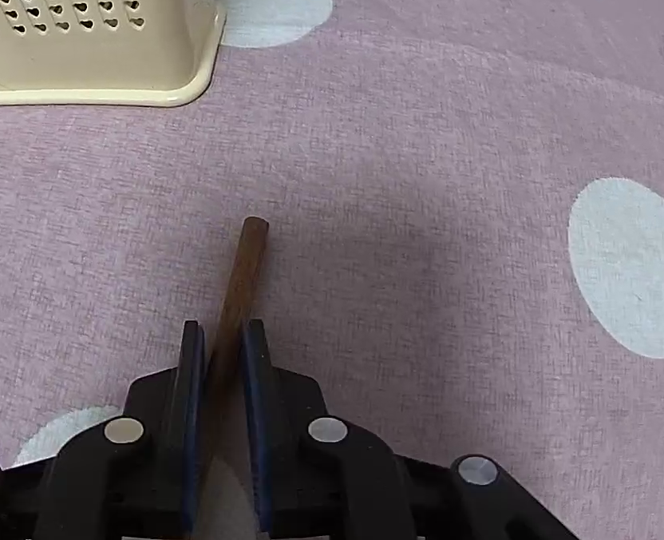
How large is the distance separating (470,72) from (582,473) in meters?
0.149

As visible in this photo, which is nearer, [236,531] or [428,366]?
[236,531]

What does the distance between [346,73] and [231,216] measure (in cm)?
7.3

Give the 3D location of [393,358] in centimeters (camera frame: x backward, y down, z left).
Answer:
(-13.4, 2.4, -1.7)

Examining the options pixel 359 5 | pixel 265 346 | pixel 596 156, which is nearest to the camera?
pixel 265 346

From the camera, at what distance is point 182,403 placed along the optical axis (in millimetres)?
87

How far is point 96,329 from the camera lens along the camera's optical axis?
0.421 ft

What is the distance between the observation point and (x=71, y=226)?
0.458 ft

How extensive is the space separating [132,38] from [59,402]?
0.375ft

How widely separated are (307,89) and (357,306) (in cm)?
8.2

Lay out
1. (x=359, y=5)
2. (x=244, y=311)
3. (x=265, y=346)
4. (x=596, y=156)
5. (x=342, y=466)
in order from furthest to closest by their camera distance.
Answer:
(x=359, y=5), (x=596, y=156), (x=244, y=311), (x=265, y=346), (x=342, y=466)

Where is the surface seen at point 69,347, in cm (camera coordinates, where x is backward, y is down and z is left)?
(-12.5, 2.4, 7.4)

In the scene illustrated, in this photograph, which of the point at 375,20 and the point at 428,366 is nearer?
the point at 428,366

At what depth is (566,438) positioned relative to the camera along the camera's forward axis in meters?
0.128

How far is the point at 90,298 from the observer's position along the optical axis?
0.132 metres

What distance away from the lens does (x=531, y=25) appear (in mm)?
197

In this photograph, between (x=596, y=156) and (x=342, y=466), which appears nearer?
(x=342, y=466)

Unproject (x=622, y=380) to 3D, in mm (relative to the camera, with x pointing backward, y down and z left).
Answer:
(-136, 38, -95)

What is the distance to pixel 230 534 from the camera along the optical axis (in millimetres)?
112

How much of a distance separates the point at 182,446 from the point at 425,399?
2.88 inches

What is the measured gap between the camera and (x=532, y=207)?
158mm

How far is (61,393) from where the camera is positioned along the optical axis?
12.0cm

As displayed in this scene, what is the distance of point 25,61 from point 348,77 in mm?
120
